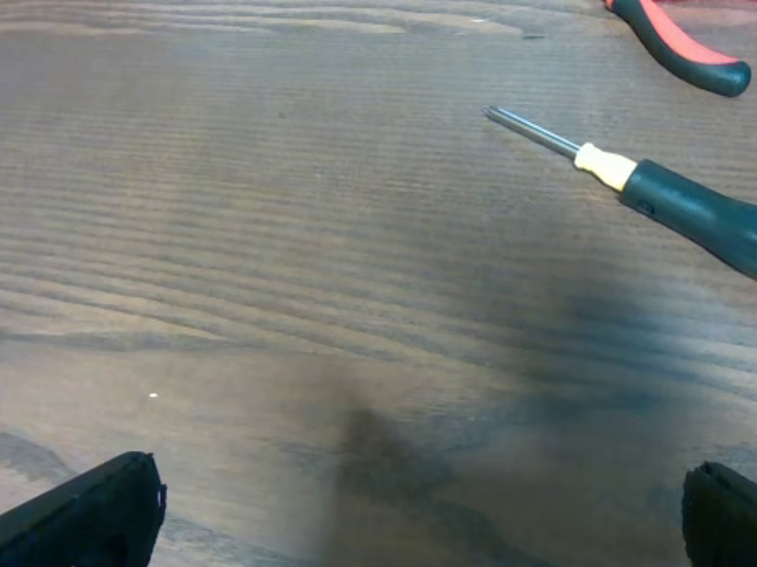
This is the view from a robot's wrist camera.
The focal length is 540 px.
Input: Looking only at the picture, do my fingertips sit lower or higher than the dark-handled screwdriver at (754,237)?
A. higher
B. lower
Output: B
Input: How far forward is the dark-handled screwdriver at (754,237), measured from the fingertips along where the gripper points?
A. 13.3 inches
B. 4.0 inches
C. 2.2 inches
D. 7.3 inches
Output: B
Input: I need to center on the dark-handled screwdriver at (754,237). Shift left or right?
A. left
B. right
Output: B
